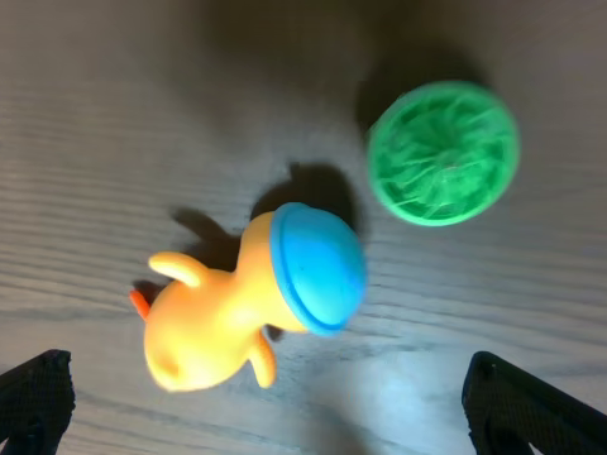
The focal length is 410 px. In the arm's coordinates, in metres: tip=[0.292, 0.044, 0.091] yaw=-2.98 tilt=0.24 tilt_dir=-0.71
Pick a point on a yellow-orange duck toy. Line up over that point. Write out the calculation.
Yellow-orange duck toy: pixel (294, 288)
Where the gripper would land: (281, 285)
Error right in the picture ≈ 0.005 m
Error up in the picture ≈ -0.001 m
Picture right, in the arm's axes = (cos(yaw), sin(yaw)) = (cos(-2.98), sin(-2.98)) = (-0.987, -0.161)
Picture up, in the arm's axes = (-sin(yaw), cos(yaw)) = (0.161, -0.987)
Move = error right × picture right + error up × picture up = 0.005 × (-0.987, -0.161) + (-0.001) × (0.161, -0.987) = (-0.005, 0.000) m
Goal = tip + move = (0.292, 0.044) + (-0.005, 0.000) = (0.287, 0.044) m
Length of the move = √((-0.005)² + 0.000²) = 0.005 m
Lined up to begin with (within 0.02 m)? 0.005 < 0.02, so yes
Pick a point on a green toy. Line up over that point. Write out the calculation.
Green toy: pixel (443, 143)
Where the gripper would land: (281, 285)
Error right in the picture ≈ 0.054 m
Error up in the picture ≈ 0.049 m
Picture right, in the arm's axes = (cos(yaw), sin(yaw)) = (cos(-2.98), sin(-2.98)) = (-0.987, -0.161)
Picture up, in the arm's axes = (-sin(yaw), cos(yaw)) = (0.161, -0.987)
Move = error right × picture right + error up × picture up = 0.054 × (-0.987, -0.161) + 0.049 × (0.161, -0.987) = (-0.045, -0.057) m
Goal = tip + move = (0.292, 0.044) + (-0.045, -0.057) = (0.247, -0.013) m
Length of the move = √((-0.045)² + (-0.057)²) = 0.073 m
Lined up to begin with (within 0.02 m)? 0.073 ≥ 0.02, so no
